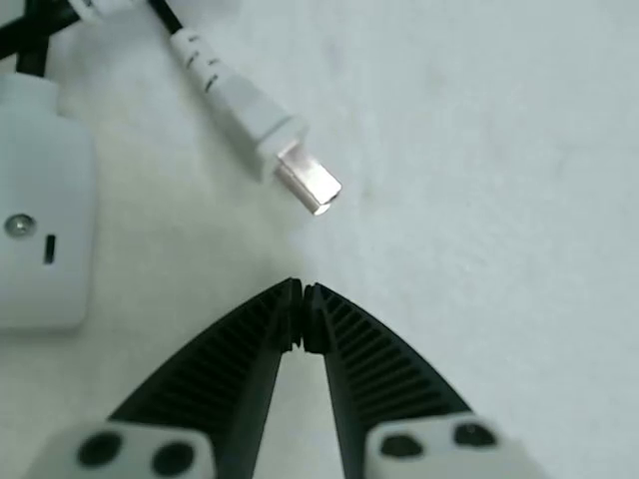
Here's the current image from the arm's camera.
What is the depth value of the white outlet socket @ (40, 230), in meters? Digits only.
0.096
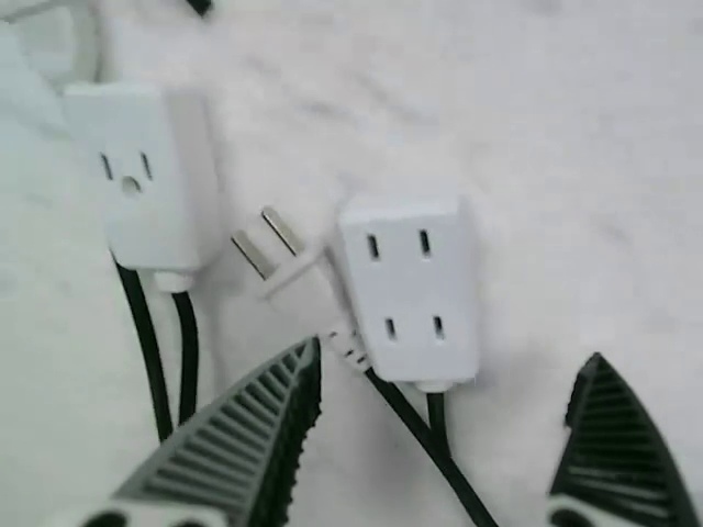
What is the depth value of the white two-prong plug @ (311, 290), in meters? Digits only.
0.148
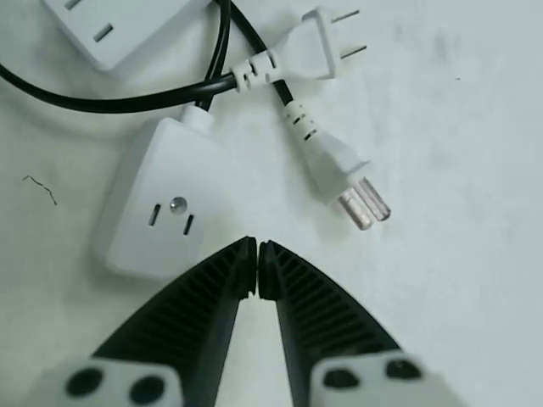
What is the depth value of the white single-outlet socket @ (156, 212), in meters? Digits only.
0.115
